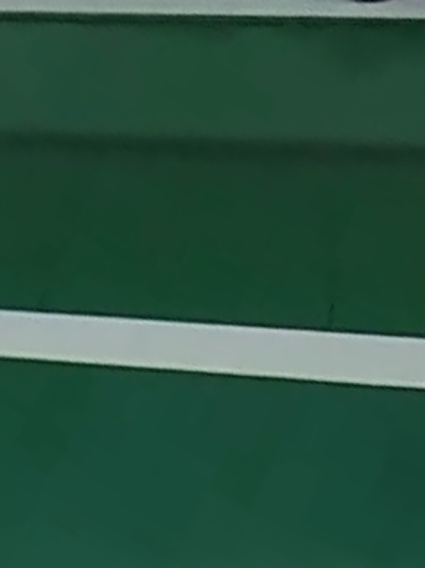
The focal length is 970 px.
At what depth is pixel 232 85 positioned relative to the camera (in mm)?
934

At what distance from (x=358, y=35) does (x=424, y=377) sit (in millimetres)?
441

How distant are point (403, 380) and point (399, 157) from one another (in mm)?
214

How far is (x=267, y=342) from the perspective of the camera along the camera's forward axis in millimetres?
590

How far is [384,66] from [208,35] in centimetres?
16.8

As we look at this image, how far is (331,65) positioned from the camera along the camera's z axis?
922mm

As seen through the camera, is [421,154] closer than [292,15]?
Yes

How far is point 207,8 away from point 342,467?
47.0 centimetres

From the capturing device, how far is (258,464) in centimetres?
59.2

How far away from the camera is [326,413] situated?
1.864 ft

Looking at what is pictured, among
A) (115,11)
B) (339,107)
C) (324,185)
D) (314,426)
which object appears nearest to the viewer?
(314,426)

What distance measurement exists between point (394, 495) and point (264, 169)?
255mm

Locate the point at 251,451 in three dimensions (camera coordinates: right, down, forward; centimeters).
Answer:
(2.3, 10.1, 58.8)

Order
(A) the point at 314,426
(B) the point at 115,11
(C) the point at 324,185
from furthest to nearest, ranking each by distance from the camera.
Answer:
1. (B) the point at 115,11
2. (C) the point at 324,185
3. (A) the point at 314,426

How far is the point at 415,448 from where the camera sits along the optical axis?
0.562m

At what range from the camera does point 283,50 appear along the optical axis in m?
0.908

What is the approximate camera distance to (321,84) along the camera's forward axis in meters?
0.935

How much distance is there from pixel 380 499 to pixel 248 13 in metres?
0.470

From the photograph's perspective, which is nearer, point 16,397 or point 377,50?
point 16,397

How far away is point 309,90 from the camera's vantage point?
939mm

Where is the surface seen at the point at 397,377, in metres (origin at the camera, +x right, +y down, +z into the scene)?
(0.107, 0.055, 0.572)

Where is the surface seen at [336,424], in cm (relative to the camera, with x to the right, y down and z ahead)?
(7.1, 8.2, 56.8)

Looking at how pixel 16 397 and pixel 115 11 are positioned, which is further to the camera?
pixel 115 11
